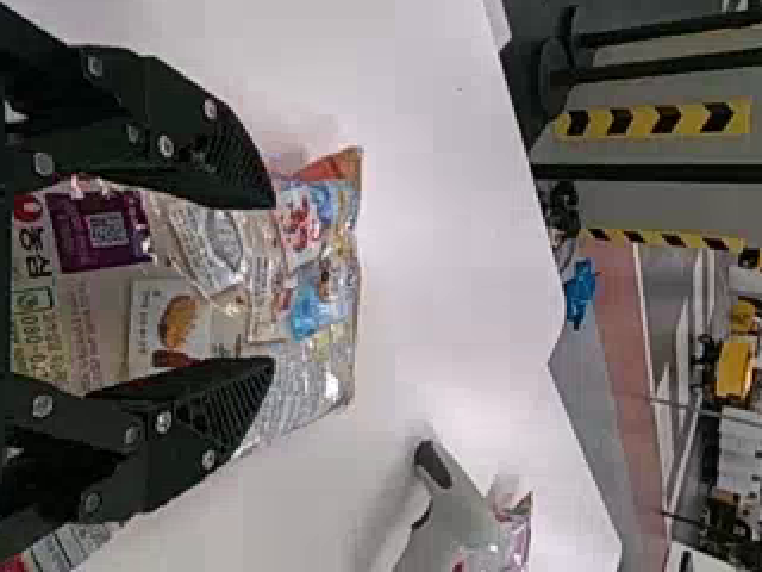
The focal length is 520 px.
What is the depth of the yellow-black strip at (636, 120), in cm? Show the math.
True size ~ 77.4 cm
Opposite edges: (555, 124), (750, 116)
Size in pixels = sqrt((750 - 555)**2 + (124 - 116)**2) = 195 px
Depth = focal length * true size / size in pixels = 520 * 77.4 / 195 = 206.4 cm
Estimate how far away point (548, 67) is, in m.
2.173
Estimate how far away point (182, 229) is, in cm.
21.5
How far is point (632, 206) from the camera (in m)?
2.460
